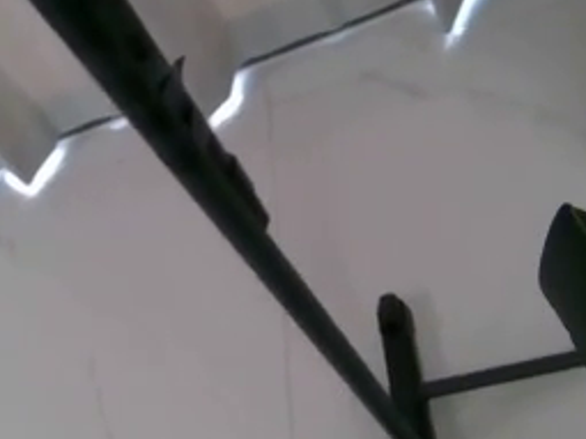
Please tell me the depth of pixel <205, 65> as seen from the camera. 1.26 m
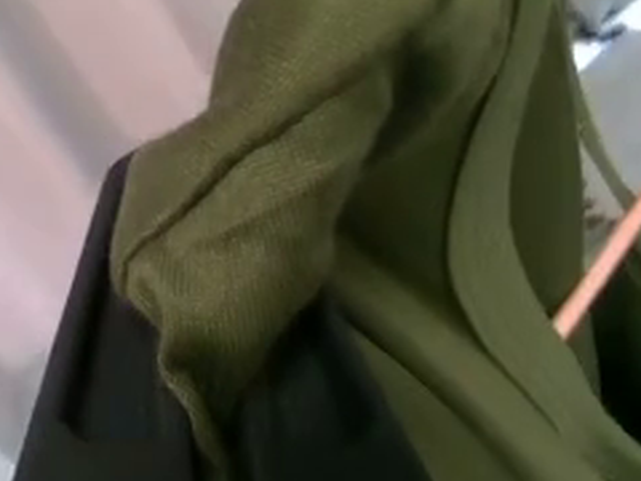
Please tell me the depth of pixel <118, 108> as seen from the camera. 1.30 m
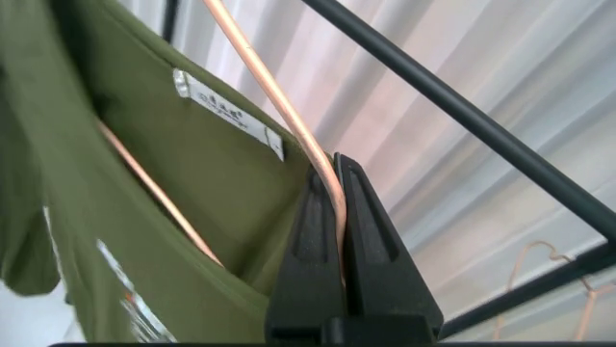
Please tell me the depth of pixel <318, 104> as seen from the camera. 1.31 m
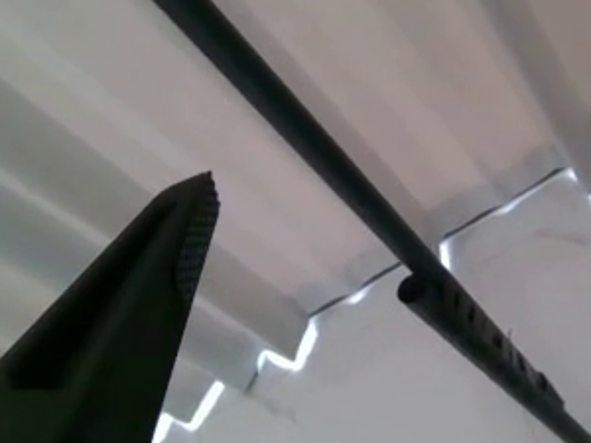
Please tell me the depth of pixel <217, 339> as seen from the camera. 1.54 m
